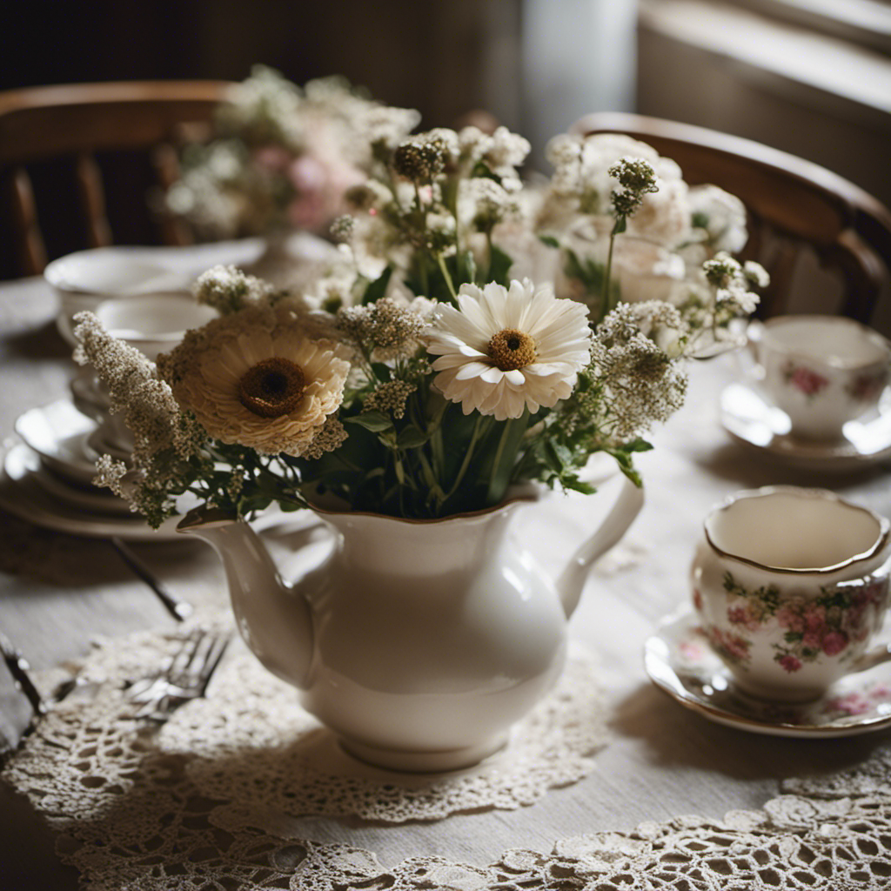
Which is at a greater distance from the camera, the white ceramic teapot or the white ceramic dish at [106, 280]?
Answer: white ceramic dish
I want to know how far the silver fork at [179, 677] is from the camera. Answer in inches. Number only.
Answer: 33.2
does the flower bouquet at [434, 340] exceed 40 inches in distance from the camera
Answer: No.
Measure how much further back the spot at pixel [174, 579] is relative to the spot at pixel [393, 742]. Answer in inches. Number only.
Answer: 5.7
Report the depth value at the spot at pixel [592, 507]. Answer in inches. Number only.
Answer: 39.7
